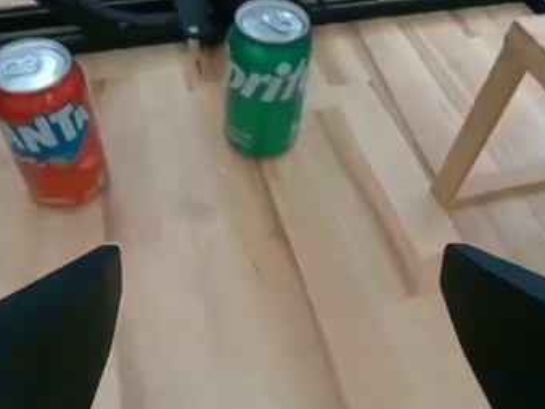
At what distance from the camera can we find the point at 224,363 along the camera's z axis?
0.35 m

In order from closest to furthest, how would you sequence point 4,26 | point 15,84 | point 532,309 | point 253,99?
point 532,309 < point 15,84 < point 253,99 < point 4,26

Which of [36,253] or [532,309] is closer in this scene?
[532,309]

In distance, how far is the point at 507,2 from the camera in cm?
64.4

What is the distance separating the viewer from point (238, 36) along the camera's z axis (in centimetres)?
37.3

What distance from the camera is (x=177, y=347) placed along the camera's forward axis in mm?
352

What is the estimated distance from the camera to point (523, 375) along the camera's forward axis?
8.6 cm

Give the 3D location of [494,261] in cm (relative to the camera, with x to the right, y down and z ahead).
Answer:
(4.0, 1.0, 9.7)

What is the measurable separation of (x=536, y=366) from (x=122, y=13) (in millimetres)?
535

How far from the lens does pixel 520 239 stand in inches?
16.95

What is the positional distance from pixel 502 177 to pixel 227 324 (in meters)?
0.27

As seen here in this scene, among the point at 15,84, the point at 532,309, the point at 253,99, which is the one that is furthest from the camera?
the point at 253,99

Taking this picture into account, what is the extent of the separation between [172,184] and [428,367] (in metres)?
0.24

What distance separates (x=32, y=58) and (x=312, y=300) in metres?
0.26

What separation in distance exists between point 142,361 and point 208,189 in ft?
0.49

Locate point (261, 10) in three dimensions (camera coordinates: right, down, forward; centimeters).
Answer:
(-0.9, -14.5, 38.3)

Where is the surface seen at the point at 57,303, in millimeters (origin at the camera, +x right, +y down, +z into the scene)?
(-32, 15, 77)

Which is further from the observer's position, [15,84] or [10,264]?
[10,264]

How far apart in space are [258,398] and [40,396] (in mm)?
282

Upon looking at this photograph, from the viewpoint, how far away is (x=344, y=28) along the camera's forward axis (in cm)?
58.8

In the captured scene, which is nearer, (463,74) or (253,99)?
(253,99)

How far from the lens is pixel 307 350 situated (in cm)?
36.0

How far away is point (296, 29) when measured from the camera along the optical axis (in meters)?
0.37
